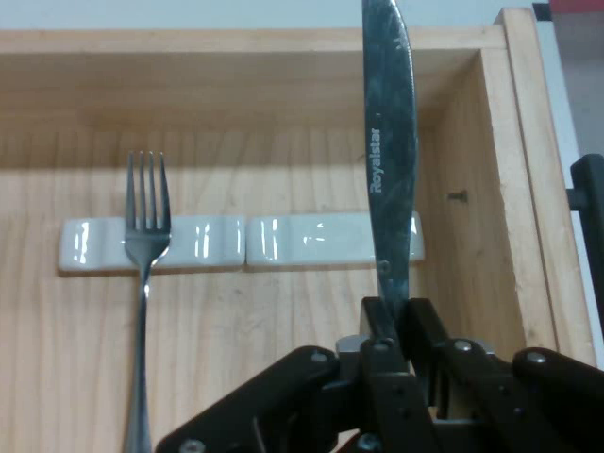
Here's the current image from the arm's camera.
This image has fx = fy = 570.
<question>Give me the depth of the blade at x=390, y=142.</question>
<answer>approx. 17.7 centimeters</answer>
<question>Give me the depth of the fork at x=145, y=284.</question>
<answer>approx. 35.3 centimeters</answer>
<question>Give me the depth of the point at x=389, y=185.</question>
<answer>approx. 17.9 centimeters</answer>
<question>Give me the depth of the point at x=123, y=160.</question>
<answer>approx. 38.7 centimeters</answer>
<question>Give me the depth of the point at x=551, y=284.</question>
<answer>approx. 27.5 centimeters</answer>
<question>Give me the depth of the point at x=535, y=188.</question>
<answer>approx. 29.2 centimeters</answer>
